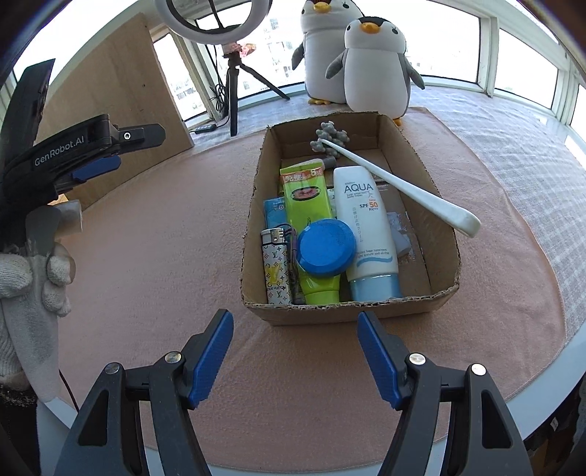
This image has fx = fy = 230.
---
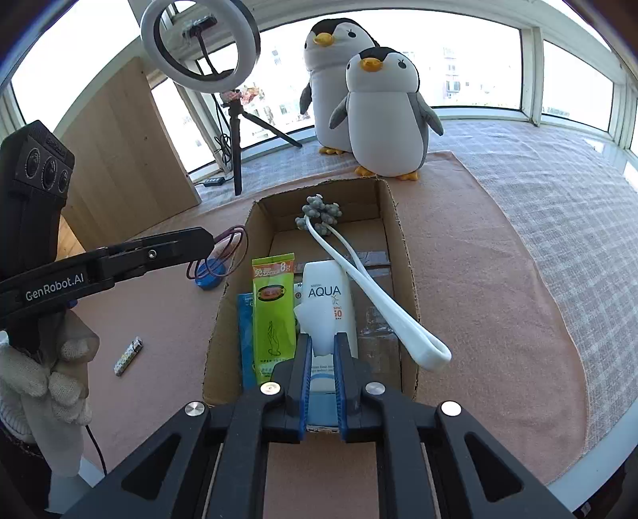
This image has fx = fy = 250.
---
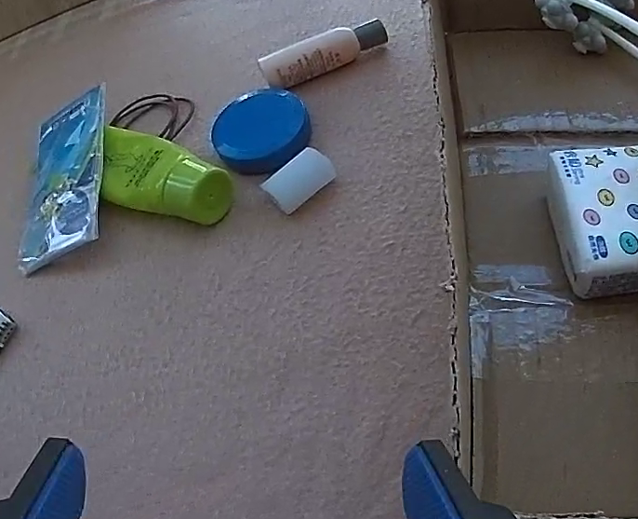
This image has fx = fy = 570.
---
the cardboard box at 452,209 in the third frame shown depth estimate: 7 inches
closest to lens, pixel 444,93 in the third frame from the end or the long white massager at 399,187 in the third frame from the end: the long white massager at 399,187 in the third frame from the end
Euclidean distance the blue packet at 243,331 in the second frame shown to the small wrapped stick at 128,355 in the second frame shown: 10 inches
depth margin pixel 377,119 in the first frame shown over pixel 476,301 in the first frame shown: 4 inches
